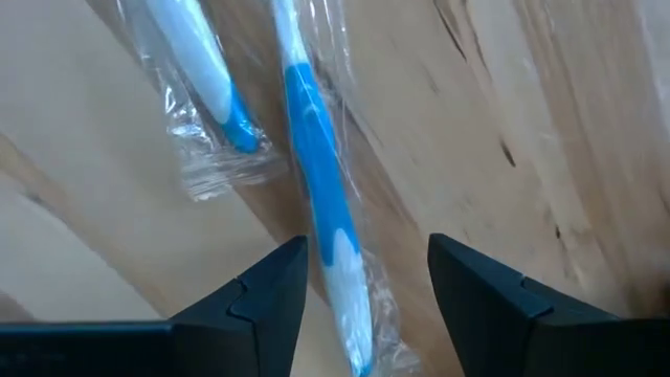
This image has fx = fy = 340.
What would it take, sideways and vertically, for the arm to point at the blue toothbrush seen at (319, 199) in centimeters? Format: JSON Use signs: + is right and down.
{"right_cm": -1.7, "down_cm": -1.7}
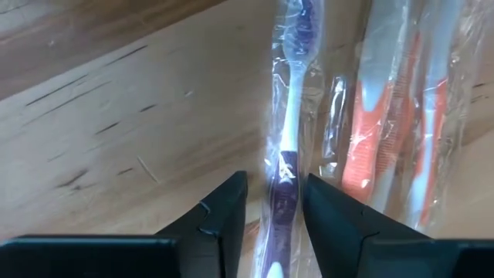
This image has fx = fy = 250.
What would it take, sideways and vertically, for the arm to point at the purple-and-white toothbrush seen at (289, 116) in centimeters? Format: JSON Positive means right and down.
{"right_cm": 0.6, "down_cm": -3.1}
